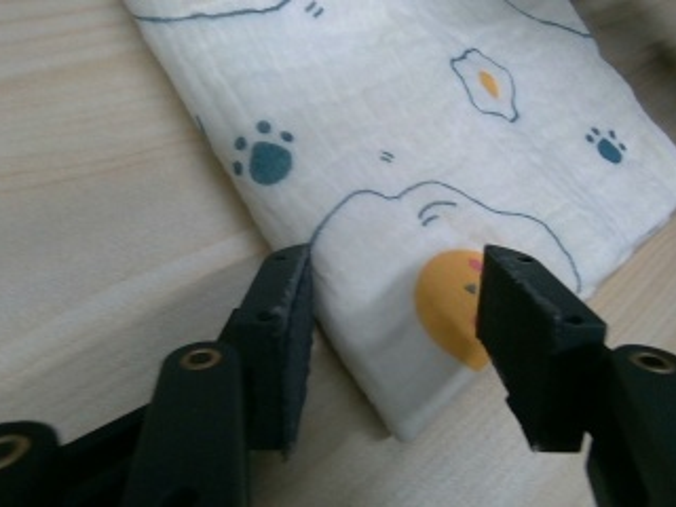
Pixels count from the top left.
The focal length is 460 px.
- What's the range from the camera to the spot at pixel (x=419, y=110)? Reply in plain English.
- I'd say 132 millimetres.
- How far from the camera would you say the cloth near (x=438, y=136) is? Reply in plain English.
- That's 130 millimetres.
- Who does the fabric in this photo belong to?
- The photo can't show who owns it.
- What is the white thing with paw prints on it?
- A folded cloth.
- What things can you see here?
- A patterned white cloth on a pale wood-grain surface, and the two black jaws of a gripper.
